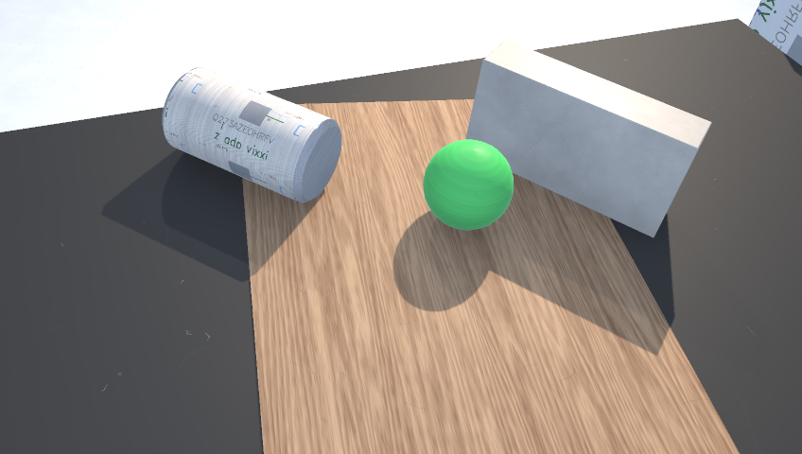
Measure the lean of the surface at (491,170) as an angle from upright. around 56 degrees
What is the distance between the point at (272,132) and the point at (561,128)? around 21.7 cm
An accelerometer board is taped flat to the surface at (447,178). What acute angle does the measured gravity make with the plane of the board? around 38 degrees
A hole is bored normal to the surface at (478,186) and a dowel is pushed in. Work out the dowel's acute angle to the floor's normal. around 50 degrees
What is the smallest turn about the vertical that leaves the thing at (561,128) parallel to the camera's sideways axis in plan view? around 31 degrees
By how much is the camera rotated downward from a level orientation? around 45 degrees
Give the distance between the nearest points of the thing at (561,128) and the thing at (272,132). around 11.1 cm
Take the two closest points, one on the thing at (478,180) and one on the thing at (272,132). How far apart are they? around 6.9 cm
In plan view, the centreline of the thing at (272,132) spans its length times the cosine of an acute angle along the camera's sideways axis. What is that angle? around 26 degrees
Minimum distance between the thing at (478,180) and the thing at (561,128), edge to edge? around 4.0 cm
